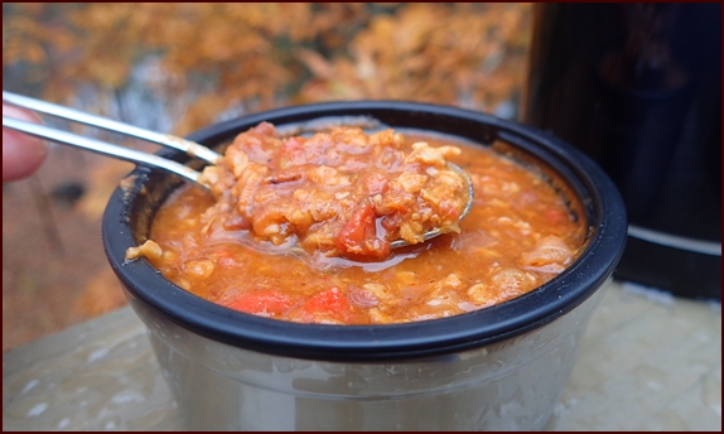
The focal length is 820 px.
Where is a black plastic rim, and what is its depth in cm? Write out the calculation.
Position in the image: (409, 332)
Edge pixels: (117, 275), (624, 226)
Apparent size = √((624 - 117)² + (275 - 226)²) = 509 px
True size ≈ 11.5 cm
Distance = focal length × true size / apparent size = 820 × 11.5 / 509 = 18.5 cm
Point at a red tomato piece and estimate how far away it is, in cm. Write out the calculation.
Position in the image: (262, 303)
Edge pixels: (227, 304), (291, 303)
Apparent size = √((291 - 227)² + (304 - 303)²) = 64 px
True size ≈ 1.6 cm
Distance = focal length × true size / apparent size = 820 × 1.6 / 64 = 20.5 cm
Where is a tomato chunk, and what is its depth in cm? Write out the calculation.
Position in the image: (326, 308)
Edge pixels: (290, 313), (351, 304)
Apparent size = √((351 - 290)² + (313 - 304)²) = 62 px
True size ≈ 1.5 cm
Distance = focal length × true size / apparent size = 820 × 1.5 / 62 = 19.8 cm
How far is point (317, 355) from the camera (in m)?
0.172
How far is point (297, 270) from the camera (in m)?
0.218
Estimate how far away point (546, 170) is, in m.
0.260
